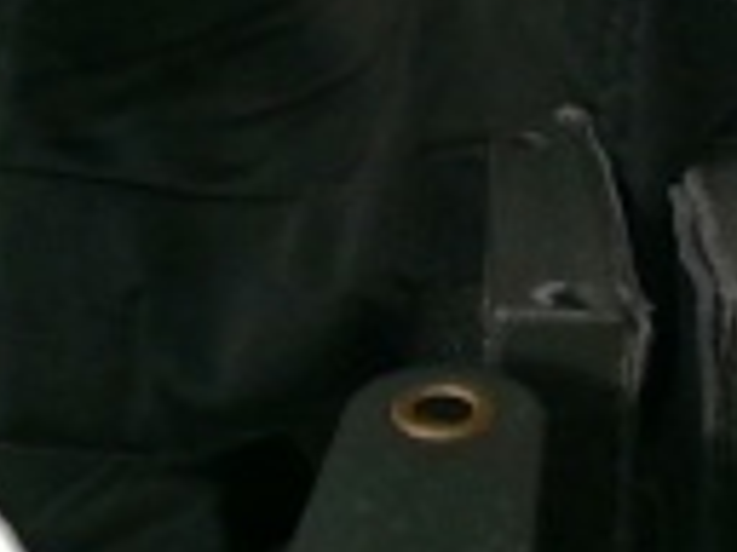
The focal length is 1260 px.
Of the two, the fabric at x=227, y=54 and pixel x=515, y=365, the farther is the fabric at x=227, y=54.
Of the two, pixel x=221, y=25 and pixel x=613, y=462, the farther is pixel x=221, y=25.
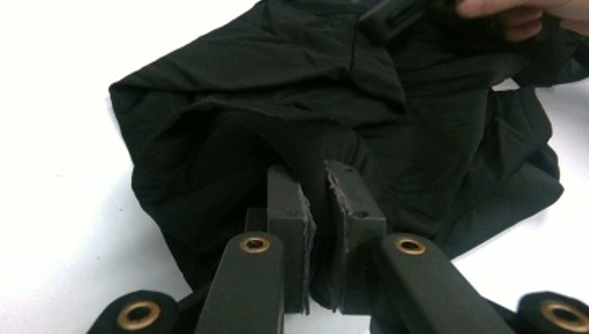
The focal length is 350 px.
Of the two, pixel x=362, y=115 and pixel x=292, y=159, the farther is pixel x=362, y=115.
Of the two, pixel x=2, y=247 and pixel x=262, y=65, the farther is pixel x=262, y=65.
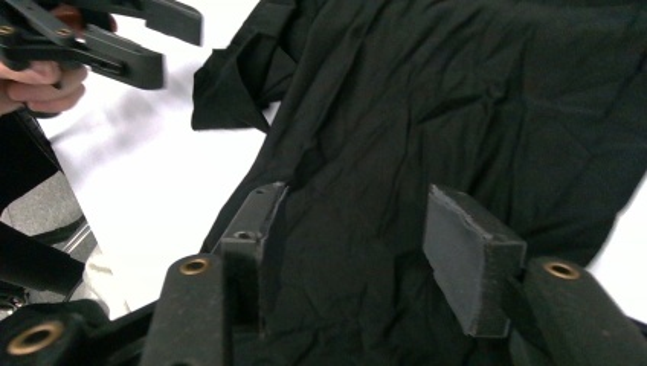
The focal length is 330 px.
Of the two, pixel x=49, y=185 and the wrinkled cloth at x=428, y=138, the farther is pixel x=49, y=185.
Of the two, pixel x=209, y=148 and pixel x=446, y=246, the farther is pixel x=209, y=148.
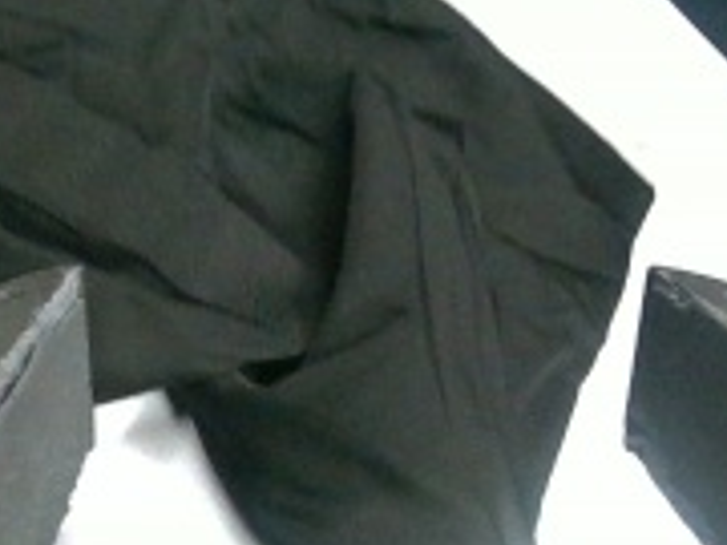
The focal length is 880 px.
Of the two, pixel x=599, y=6 and pixel x=518, y=425, the farther is pixel x=599, y=6.
Of the two, pixel x=466, y=413 and pixel x=357, y=26, the farther is pixel x=357, y=26.
